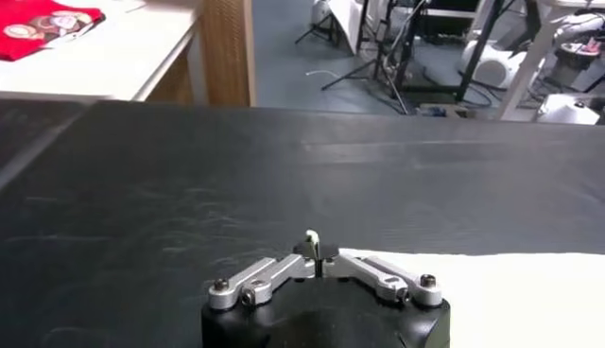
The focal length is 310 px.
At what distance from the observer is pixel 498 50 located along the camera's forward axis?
7.784 feet

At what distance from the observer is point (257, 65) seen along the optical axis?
8.324ft

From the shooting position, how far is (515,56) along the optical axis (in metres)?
2.316

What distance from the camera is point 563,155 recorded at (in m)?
0.333

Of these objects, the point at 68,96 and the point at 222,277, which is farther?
the point at 68,96

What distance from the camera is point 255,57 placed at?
2.678 meters

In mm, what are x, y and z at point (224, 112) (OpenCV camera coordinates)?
(-90, -71, 353)

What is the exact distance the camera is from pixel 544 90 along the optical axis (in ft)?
8.055

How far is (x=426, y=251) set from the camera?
0.227m

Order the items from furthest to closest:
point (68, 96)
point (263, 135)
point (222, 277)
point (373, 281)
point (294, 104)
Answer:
point (294, 104), point (68, 96), point (263, 135), point (222, 277), point (373, 281)

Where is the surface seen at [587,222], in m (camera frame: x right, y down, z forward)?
(0.240, 0.040, 0.260)

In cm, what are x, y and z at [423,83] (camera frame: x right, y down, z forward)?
(95.1, -72.2, 245.3)

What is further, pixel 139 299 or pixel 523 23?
pixel 523 23

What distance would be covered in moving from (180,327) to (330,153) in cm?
19.7

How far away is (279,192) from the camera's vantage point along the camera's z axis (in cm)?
26.2

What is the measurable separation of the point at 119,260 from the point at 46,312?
0.043 m

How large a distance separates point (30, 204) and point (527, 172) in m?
0.439

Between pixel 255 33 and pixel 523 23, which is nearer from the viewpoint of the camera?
pixel 523 23

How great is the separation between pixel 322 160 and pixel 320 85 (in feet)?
6.954

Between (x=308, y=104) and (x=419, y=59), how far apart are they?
1.462 meters

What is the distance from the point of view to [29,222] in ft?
0.722

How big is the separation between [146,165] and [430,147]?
282 millimetres

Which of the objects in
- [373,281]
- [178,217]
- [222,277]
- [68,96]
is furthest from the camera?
[68,96]
